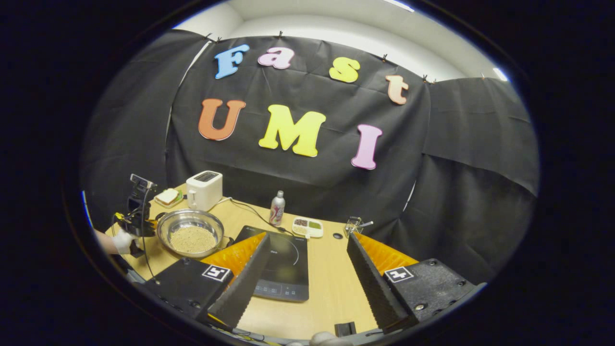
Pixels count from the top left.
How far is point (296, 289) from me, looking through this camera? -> Its depth is about 12 inches.
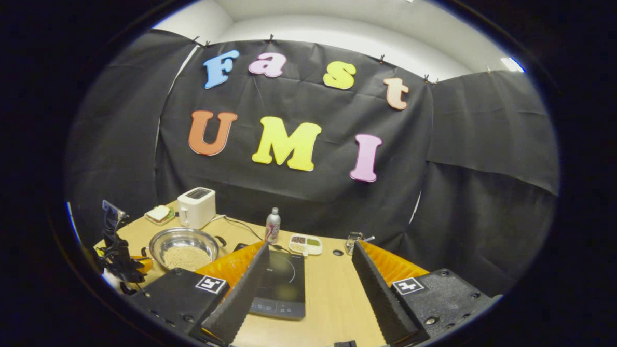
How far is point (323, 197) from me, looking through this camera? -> Its depth is about 37 inches.
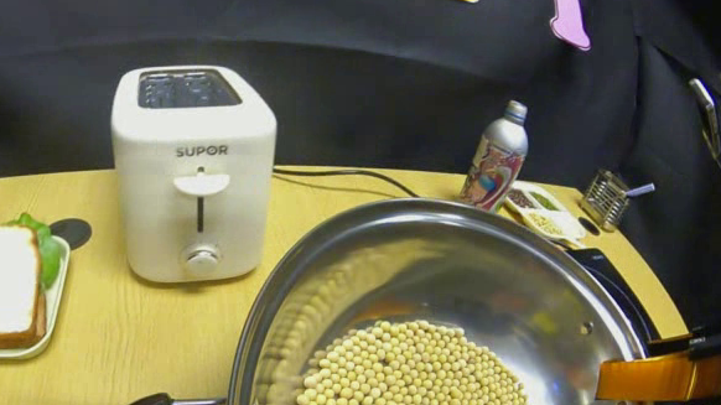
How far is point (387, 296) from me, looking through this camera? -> Its depth is about 9 inches.
